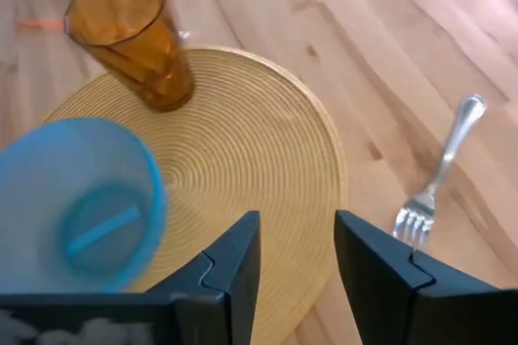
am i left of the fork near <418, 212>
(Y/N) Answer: Y.
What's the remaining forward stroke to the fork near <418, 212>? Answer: About 15.7 cm.
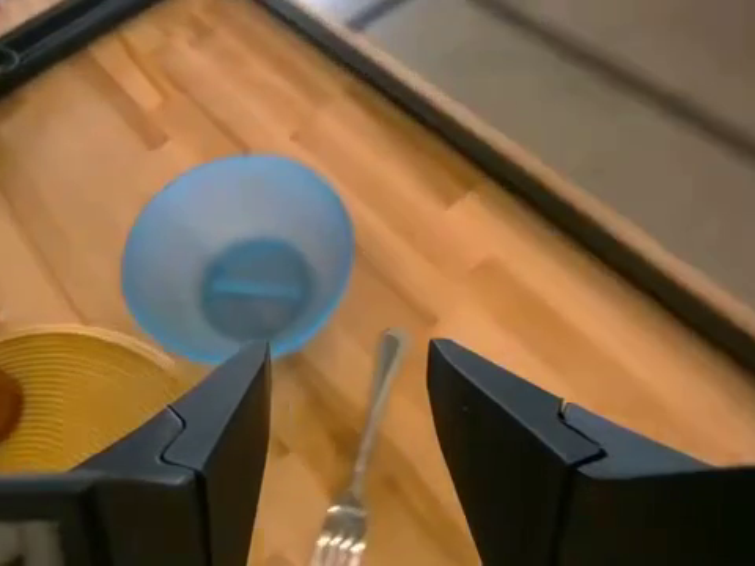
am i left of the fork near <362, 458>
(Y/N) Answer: Y.
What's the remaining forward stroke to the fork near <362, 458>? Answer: About 19.4 cm.
